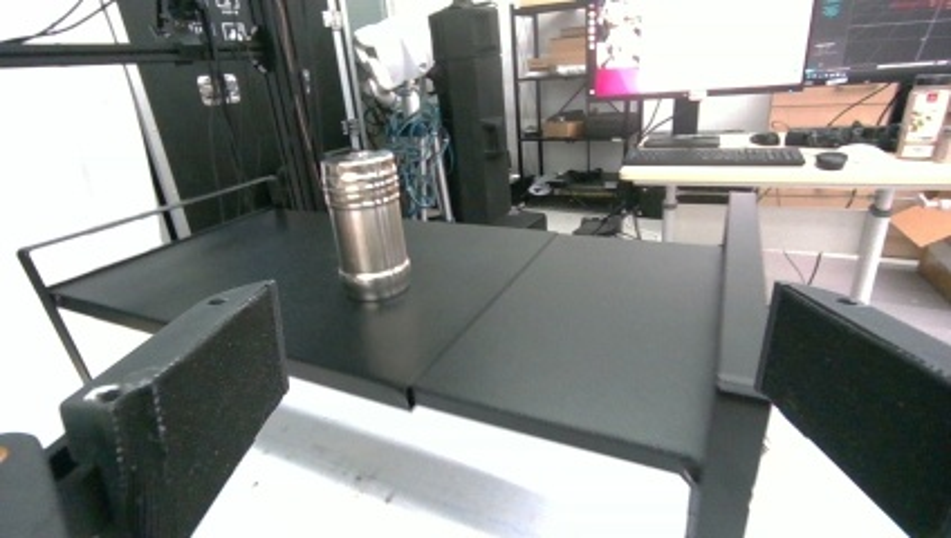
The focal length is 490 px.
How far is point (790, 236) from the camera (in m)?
1.562
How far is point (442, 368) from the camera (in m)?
0.213
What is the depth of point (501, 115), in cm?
252.4
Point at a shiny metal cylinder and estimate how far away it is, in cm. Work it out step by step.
Location: (362, 180)
Endpoints: (356, 154), (376, 298)
Size in pixels = √((376 − 356)² + (298 − 154)²) = 145 px
True size ≈ 8.0 cm
Distance = focal length × true size ÷ size in pixels = 490 × 8.0 ÷ 145 = 27.0 cm
